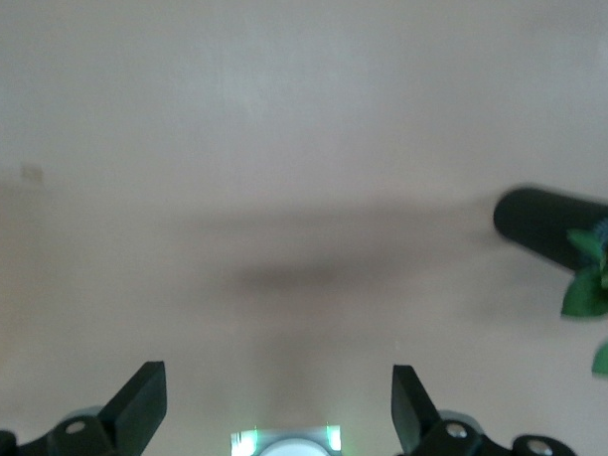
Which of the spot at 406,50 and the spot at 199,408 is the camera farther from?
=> The spot at 199,408.
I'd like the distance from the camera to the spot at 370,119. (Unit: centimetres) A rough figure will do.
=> 56 cm.
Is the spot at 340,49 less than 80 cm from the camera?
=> Yes.
